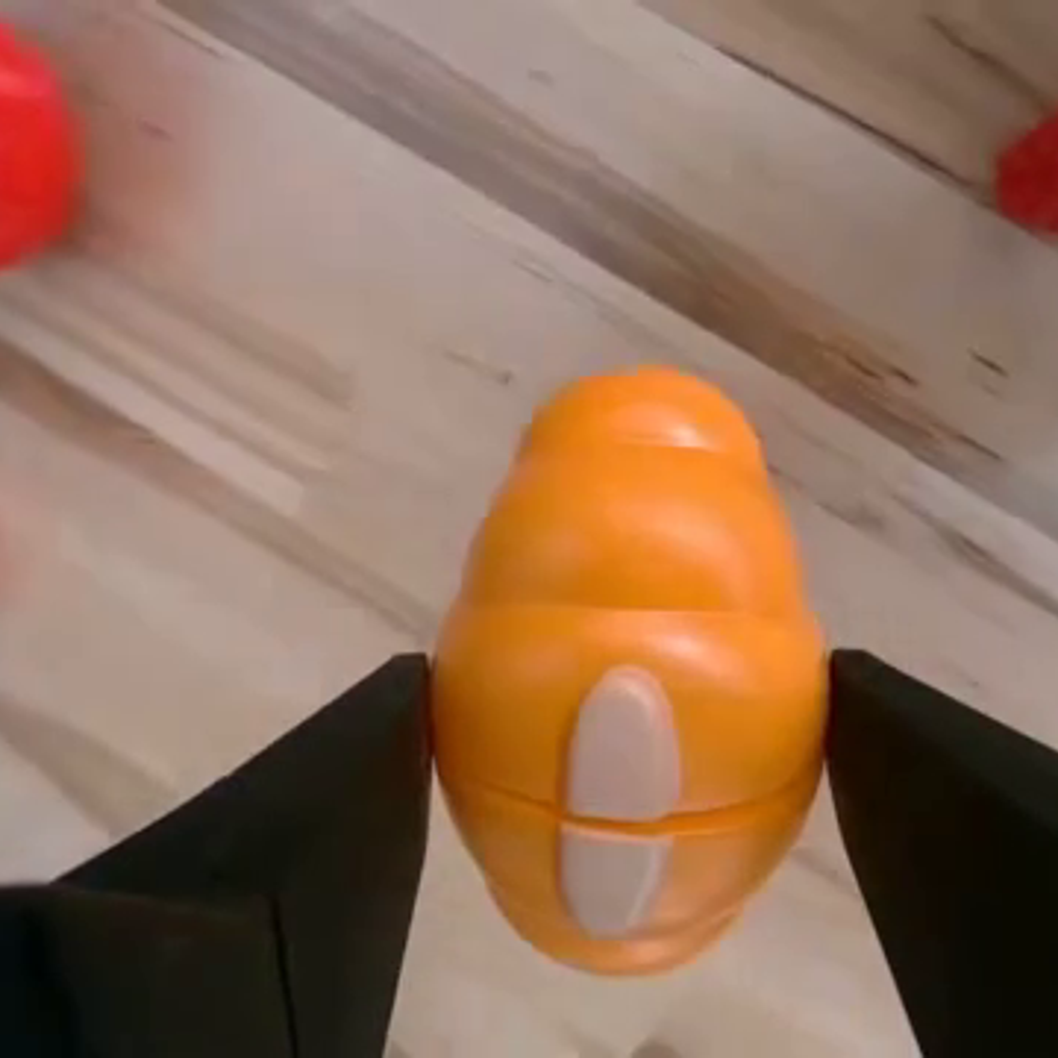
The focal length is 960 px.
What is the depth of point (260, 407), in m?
0.218
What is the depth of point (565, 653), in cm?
8.9
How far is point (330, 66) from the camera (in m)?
0.190
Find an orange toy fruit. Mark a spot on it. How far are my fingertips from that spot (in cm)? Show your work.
Where the fingertips would meet: at (642, 694), depth: about 10.9 cm
Orange toy fruit: at (633, 645), depth: about 8.8 cm
Ahead = object depth - fingertip depth = 8.8 - 10.9 = -2.1 cm
Right of the fingertips: about -0.3 cm
Down from the fingertips: about -0.8 cm
Straight-line distance = sqrt(ahead^2 + right^2 + down^2) = sqrt((-2.1)^2 + (-0.3)^2 + (-0.8)^2) = 2.3 cm
